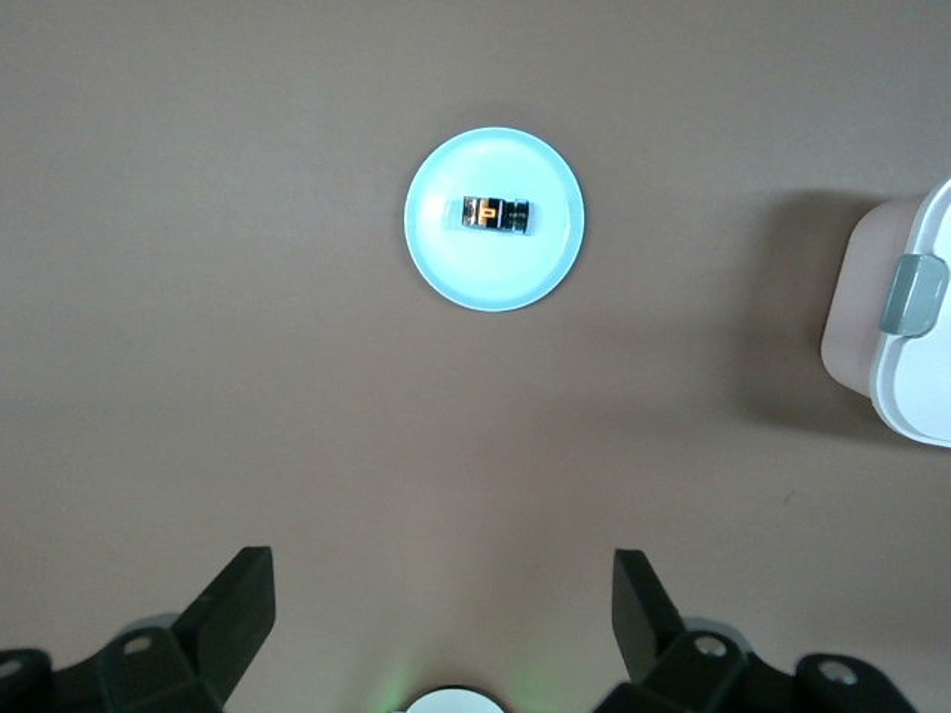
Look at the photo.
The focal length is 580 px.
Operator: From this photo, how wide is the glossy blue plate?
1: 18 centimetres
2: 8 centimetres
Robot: 1
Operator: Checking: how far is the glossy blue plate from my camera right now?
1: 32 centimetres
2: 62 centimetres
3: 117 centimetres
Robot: 2
